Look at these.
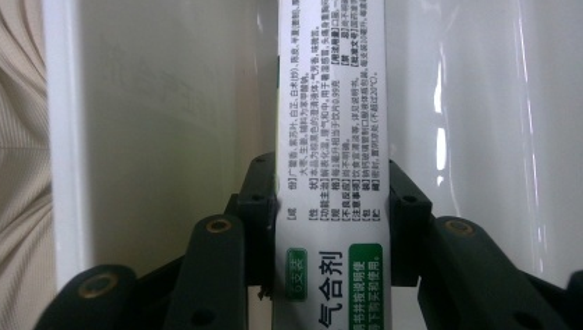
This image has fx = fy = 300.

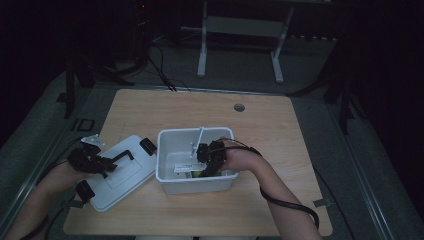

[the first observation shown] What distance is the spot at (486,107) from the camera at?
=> 17.0 centimeters
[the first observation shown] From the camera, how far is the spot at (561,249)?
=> 16.7 centimeters
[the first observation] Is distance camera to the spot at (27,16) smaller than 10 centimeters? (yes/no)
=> No
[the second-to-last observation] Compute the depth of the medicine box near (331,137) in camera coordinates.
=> 8.1 centimeters
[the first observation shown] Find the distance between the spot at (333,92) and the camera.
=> 8.3 centimeters
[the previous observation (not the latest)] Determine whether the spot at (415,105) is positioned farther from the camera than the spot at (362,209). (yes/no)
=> Yes
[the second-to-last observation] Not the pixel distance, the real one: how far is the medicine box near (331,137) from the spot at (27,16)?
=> 29.0 centimeters
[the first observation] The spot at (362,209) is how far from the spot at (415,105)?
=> 11.8 centimeters
